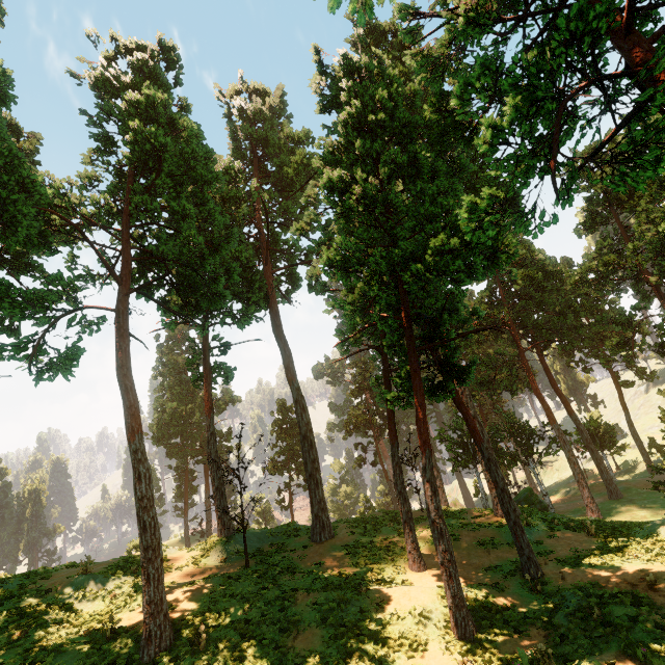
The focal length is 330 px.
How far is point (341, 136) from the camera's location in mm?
14797

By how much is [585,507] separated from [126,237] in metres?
47.3

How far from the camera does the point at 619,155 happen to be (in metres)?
7.05

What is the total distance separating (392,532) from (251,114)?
35.0m

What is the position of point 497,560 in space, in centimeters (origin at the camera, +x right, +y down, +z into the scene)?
(843, 1167, 1702)

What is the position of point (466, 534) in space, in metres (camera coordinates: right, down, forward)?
(8.05, 12.18, 20.05)

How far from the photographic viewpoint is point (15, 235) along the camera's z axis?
12.8m

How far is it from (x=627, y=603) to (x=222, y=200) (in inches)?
1154

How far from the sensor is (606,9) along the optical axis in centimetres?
732

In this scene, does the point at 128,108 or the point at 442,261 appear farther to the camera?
the point at 128,108

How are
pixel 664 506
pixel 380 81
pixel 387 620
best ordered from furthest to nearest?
pixel 664 506, pixel 380 81, pixel 387 620

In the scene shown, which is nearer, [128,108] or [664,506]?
[128,108]

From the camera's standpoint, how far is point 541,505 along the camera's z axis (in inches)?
1043

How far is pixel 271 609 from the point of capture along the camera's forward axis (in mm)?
13641

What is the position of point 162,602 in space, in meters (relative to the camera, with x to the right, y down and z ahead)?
(-6.25, 9.91, 12.23)

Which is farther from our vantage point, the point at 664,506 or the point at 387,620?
the point at 664,506

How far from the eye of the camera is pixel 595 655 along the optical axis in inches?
354

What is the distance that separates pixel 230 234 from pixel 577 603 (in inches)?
847

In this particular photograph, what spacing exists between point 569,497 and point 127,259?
170 feet

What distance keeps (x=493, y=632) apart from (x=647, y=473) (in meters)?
47.0

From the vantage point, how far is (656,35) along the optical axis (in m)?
8.28

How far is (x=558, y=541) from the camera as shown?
1828 centimetres

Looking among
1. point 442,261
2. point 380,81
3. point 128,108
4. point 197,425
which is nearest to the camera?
point 442,261
